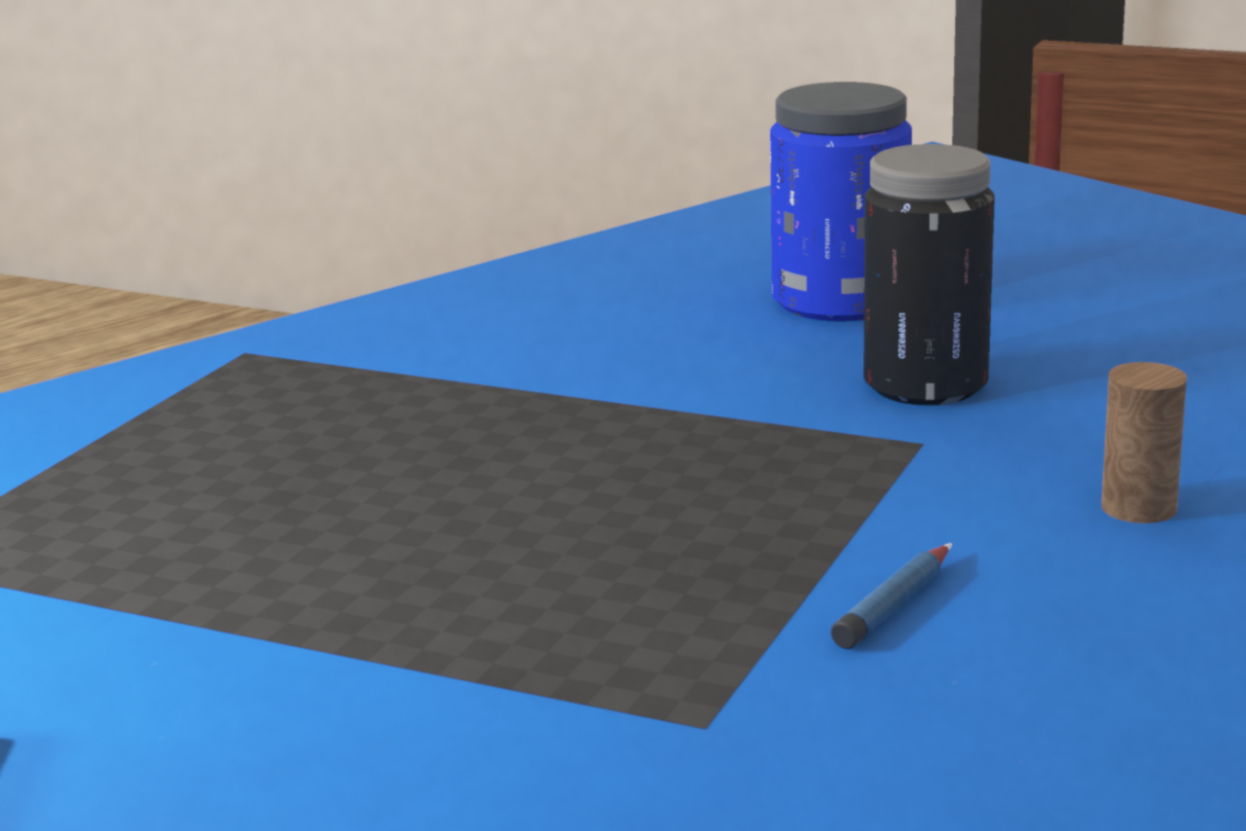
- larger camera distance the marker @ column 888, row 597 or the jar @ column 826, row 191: The jar.
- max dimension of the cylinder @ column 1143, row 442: 7.5 cm.
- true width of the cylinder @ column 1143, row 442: 3.4 cm.
